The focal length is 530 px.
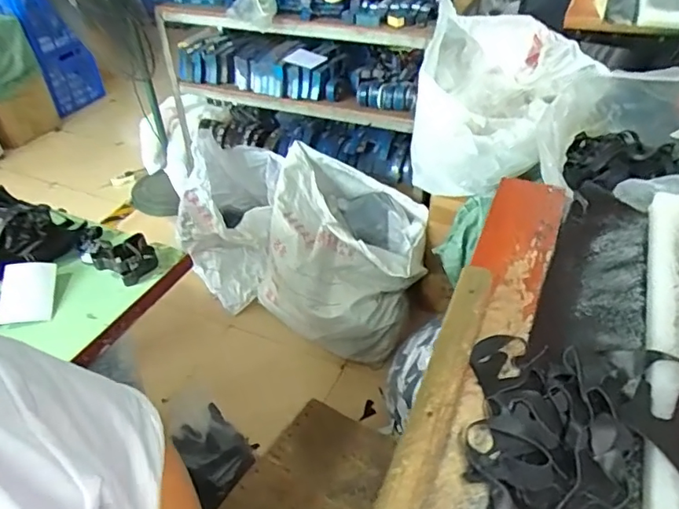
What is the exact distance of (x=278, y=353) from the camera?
6.226 feet

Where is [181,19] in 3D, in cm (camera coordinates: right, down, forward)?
(-48.7, -72.5, 163.9)

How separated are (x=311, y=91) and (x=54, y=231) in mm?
963

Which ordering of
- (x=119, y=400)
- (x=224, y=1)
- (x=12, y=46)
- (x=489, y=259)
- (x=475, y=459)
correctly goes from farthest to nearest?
(x=12, y=46) > (x=224, y=1) > (x=489, y=259) > (x=475, y=459) > (x=119, y=400)

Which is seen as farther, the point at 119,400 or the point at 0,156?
the point at 0,156

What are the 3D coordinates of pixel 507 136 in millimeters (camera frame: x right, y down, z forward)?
(447, -315, 1418)

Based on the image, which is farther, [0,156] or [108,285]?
[0,156]

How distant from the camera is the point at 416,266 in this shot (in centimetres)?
186.7

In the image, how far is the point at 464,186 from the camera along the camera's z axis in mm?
1632

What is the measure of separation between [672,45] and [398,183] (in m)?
0.952

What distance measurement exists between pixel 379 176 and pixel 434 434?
1.547 meters

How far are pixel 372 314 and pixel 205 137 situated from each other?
2.750ft

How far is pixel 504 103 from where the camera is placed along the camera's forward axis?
5.097 feet

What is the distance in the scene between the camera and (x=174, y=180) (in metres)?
2.375

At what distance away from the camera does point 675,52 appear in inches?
60.42

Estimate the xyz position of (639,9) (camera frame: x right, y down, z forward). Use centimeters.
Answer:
(96.3, -78.6, 171.0)

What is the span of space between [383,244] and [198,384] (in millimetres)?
800

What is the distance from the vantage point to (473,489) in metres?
0.526

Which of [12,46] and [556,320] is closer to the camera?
[556,320]

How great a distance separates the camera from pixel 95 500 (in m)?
0.227

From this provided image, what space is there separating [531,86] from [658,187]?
0.723m

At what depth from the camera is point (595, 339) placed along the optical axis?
68.9 centimetres

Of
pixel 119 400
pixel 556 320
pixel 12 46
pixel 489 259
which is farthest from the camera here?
pixel 12 46
